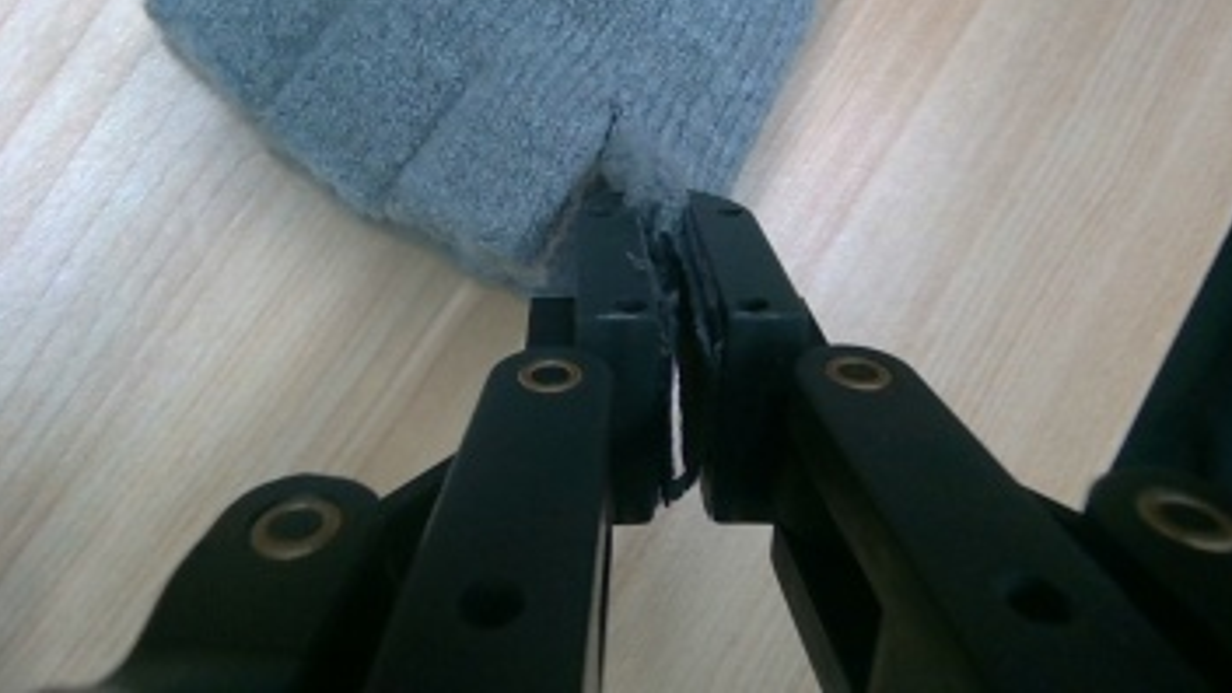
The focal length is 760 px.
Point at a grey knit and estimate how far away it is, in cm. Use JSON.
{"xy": [498, 26], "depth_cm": 11.8}
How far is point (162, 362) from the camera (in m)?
0.130
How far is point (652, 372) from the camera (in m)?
0.084
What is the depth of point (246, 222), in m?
0.134
